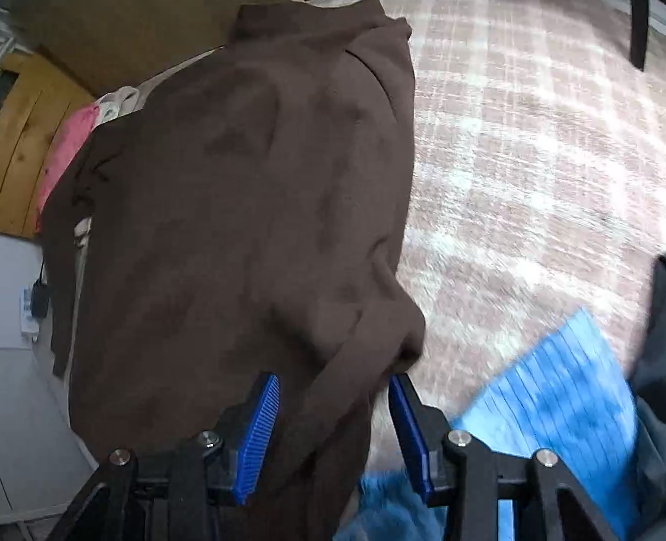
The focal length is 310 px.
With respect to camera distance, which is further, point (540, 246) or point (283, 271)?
point (283, 271)

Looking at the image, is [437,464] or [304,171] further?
[304,171]

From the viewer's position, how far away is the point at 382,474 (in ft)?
0.418

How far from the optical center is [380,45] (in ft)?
0.581

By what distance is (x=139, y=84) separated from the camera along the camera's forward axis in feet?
1.150

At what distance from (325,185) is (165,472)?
15.9 centimetres

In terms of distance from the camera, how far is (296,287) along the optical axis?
0.537ft

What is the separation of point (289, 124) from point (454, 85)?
0.361 ft

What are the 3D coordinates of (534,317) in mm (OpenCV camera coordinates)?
(90, 19, 116)

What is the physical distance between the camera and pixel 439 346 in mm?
133

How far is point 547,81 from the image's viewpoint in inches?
5.00

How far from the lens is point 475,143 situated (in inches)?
5.60

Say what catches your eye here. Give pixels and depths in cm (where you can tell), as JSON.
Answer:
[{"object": "checked cloth", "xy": [532, 141], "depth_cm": 12.8}, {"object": "pink garment", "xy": [66, 151]}]

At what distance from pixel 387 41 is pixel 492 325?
0.200 meters

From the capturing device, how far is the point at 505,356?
119 millimetres

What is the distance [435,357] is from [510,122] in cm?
13.2

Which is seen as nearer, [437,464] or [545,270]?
[437,464]

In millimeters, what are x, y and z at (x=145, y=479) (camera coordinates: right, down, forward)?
(-51, 54, 56)
